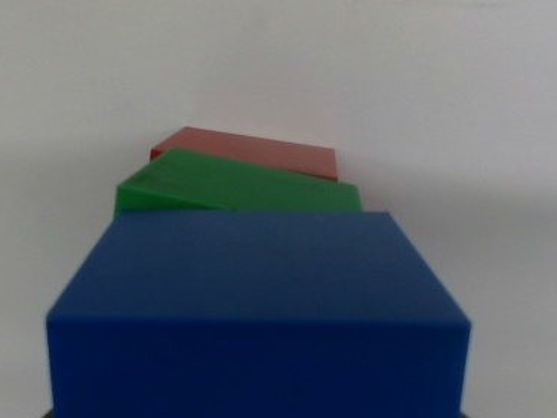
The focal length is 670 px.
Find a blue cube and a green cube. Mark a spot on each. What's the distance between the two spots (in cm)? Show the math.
Blue cube: at (259, 329), depth ≈ 8.2 cm
Green cube: at (190, 181), depth ≈ 15.1 cm
Gap in the image plane ≈ 2.9 cm
Depth gap = 15.1 − 8.2 = 6.9 cm
Distance = √(gap in the image plane² + depth gap²) = √(2.9² + 6.9²) = 7.5 cm
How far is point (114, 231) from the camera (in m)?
0.119
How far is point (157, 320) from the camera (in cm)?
8.1
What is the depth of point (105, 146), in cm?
22.8
